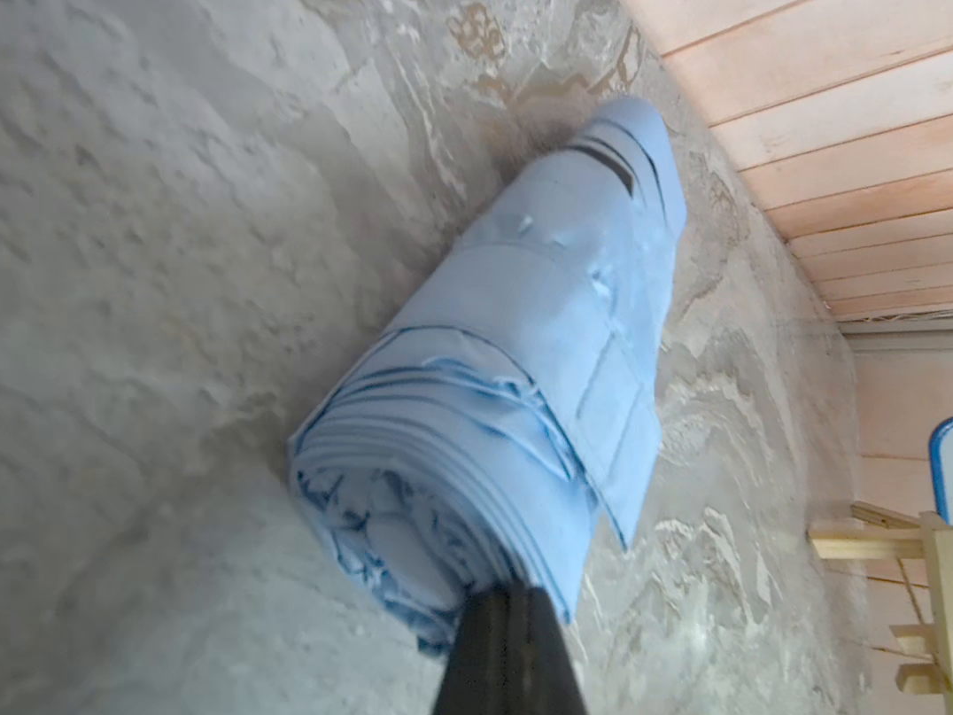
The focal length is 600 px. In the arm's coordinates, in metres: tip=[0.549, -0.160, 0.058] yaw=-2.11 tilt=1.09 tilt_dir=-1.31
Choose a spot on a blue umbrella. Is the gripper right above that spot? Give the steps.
Blue umbrella: at (525, 328)
Going straight down, the gripper lands at: (408, 589)
Error right in the picture ≈ 0.005 m
Error up in the picture ≈ 0.044 m
Picture right, in the arm's axes = (cos(yaw), sin(yaw)) = (cos(-2.11), sin(-2.11)) = (-0.513, -0.858)
Picture up, in the arm's axes = (-sin(yaw), cos(yaw)) = (0.858, -0.513)
Move = error right × picture right + error up × picture up = 0.005 × (-0.513, -0.858) + 0.044 × (0.858, -0.513) = (0.035, -0.027) m
New position = tip + move = (0.549, -0.160) + (0.035, -0.027) = (0.584, -0.187) m
Distance to move = √(0.035² + (-0.027)²) = 0.044 m
Lined up (within 0.02 m)? 0.044 ≥ 0.02, so no
